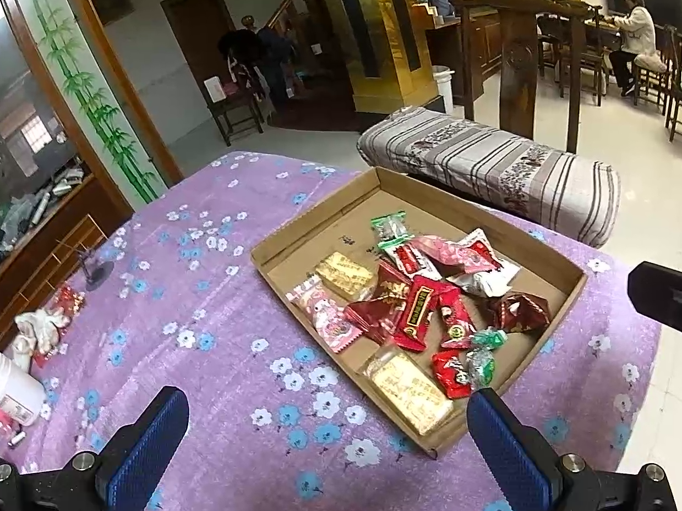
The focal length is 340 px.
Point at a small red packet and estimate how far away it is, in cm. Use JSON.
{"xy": [410, 332], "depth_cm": 28.1}
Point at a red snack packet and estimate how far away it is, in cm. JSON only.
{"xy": [459, 324], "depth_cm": 26.8}
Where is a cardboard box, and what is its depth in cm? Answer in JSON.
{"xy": [288, 255], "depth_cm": 42.5}
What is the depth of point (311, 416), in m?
0.279
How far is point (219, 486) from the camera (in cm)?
25.4
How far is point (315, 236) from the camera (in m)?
0.431
